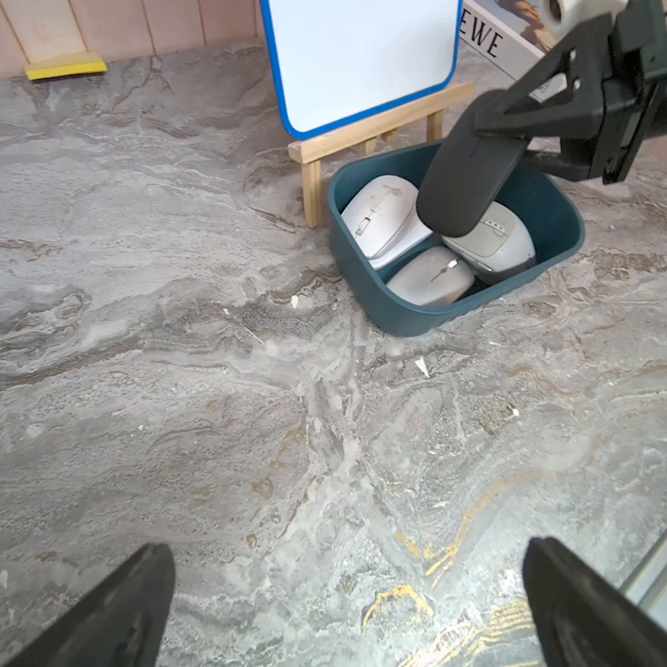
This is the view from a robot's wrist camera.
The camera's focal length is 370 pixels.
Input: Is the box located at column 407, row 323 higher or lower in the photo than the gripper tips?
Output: Higher.
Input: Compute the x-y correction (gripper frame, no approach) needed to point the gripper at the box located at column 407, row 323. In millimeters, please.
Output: Right by 49 millimeters, down by 44 millimeters.
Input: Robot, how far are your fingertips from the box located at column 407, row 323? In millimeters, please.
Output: 234 millimeters.
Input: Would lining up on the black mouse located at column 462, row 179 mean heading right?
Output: Yes.
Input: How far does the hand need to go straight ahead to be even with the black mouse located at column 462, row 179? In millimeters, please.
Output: 239 millimeters.
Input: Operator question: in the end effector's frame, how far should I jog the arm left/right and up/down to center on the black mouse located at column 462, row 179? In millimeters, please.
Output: Right by 85 millimeters, up by 62 millimeters.
